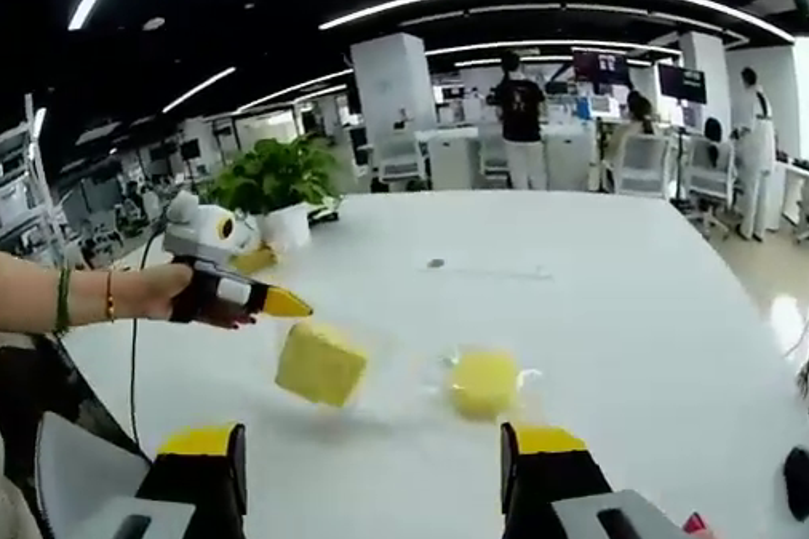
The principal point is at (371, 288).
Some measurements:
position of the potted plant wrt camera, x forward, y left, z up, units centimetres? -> 82.0, 23.9, 25.9
